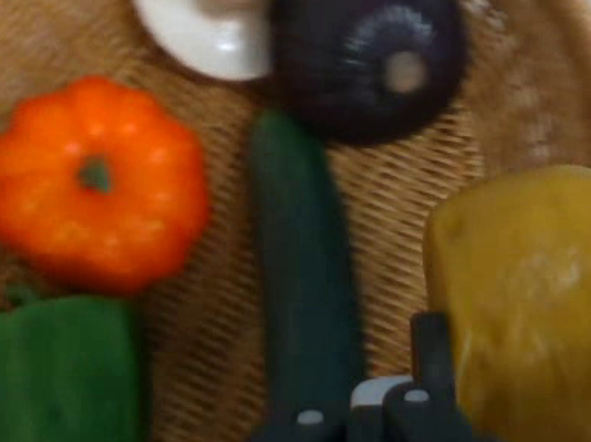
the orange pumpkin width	8 centimetres
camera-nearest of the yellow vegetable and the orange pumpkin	the yellow vegetable
